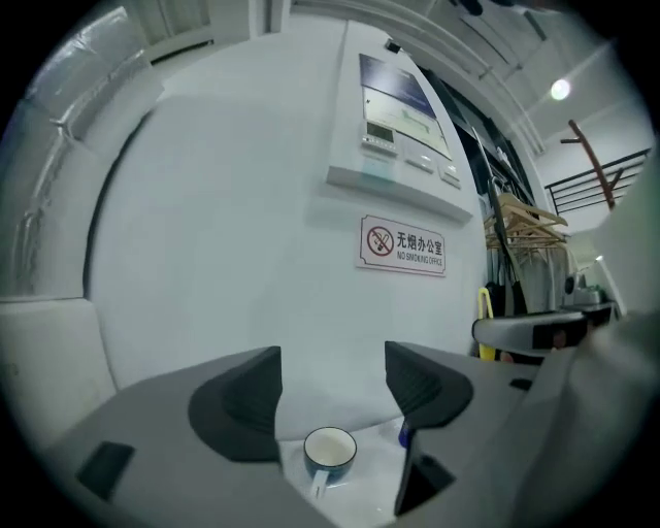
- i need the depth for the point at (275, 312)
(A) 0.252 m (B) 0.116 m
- (A)
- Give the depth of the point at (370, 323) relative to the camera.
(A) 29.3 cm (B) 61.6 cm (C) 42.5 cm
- (A)
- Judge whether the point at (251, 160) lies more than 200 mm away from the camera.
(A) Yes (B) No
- (A)
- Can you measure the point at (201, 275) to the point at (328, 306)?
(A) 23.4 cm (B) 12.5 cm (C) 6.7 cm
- (A)
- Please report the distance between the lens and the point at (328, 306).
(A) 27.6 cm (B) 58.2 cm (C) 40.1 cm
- (A)
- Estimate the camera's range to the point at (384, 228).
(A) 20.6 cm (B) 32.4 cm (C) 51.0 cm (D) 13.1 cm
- (B)
